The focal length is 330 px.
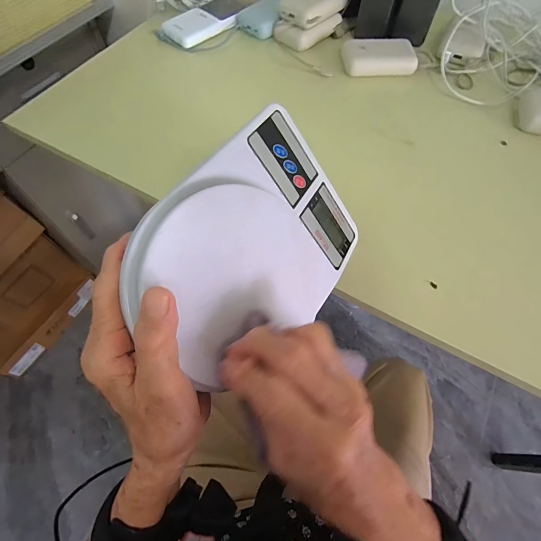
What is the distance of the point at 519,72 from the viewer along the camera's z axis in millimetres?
503

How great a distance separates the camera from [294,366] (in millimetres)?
191

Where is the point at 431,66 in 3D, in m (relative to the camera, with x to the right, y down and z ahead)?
(0.242, -0.307, 0.496)

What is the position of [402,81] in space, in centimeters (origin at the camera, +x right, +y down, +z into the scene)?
(19.7, -28.2, 49.2)

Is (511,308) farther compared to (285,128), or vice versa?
(511,308)

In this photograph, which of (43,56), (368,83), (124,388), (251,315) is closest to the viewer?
(124,388)

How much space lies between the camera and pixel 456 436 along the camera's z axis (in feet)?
3.085

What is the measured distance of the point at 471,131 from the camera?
1.436 ft

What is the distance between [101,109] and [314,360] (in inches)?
18.55

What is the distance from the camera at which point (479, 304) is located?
0.521 metres

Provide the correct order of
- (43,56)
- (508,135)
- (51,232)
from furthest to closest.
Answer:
(51,232)
(43,56)
(508,135)

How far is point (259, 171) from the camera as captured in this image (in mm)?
260

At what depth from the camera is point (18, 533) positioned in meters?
0.844

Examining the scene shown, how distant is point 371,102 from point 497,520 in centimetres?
106.9

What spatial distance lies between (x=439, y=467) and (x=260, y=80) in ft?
3.358

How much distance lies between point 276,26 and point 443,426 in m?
1.064

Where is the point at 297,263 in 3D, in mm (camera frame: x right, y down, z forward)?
(22, -6, 266)

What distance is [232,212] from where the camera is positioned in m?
0.226

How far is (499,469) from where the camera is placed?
2.945 feet

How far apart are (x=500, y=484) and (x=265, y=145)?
1115 mm

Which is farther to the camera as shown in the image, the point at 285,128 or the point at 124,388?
the point at 285,128

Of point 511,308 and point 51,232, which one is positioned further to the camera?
point 51,232

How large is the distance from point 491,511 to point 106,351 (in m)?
1.124
